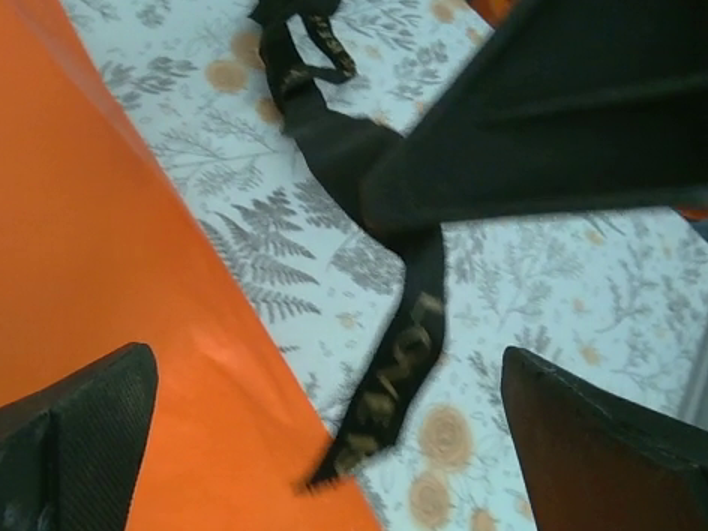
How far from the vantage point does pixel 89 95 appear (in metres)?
0.31

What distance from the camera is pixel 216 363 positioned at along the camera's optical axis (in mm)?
276

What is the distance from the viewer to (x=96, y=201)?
27.6cm

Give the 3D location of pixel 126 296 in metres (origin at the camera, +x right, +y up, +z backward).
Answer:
(-0.104, -0.014, -0.263)

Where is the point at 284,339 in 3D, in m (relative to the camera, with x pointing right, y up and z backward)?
(-0.041, -0.044, -0.342)

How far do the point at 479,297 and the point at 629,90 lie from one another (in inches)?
12.34

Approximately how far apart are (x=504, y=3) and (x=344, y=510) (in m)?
0.57

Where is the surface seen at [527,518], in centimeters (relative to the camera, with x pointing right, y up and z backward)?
(10.7, -15.7, -36.4)

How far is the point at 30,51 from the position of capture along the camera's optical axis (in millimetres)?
291

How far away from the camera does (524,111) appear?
0.13 metres

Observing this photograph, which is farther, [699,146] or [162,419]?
[162,419]

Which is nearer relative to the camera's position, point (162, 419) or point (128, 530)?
point (128, 530)

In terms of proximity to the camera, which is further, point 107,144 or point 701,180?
point 107,144

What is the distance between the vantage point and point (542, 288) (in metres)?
0.46

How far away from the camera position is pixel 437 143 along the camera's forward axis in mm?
141

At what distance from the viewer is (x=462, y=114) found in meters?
0.14

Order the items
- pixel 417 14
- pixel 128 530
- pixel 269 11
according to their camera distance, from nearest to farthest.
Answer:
pixel 128 530
pixel 269 11
pixel 417 14

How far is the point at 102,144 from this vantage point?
0.30 meters

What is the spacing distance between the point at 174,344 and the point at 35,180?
99mm

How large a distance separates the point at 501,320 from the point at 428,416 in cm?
10.3

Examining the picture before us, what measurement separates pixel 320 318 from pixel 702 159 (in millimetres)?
260

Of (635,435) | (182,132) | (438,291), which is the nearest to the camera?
(635,435)

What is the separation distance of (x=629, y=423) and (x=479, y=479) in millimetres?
290
